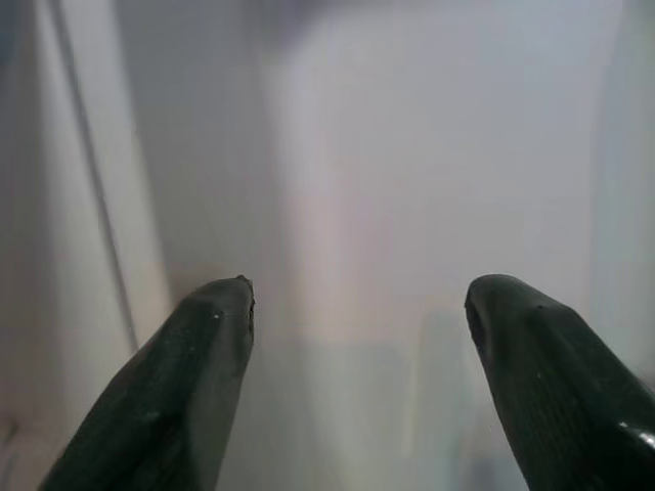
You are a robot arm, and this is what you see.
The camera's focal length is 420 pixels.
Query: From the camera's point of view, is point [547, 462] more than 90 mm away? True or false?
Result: false
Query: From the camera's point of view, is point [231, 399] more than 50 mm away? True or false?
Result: true
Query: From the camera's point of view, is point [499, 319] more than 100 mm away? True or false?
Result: false
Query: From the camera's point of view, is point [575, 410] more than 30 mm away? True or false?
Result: true
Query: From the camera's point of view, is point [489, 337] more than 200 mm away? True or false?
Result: false
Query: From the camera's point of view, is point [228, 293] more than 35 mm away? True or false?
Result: true
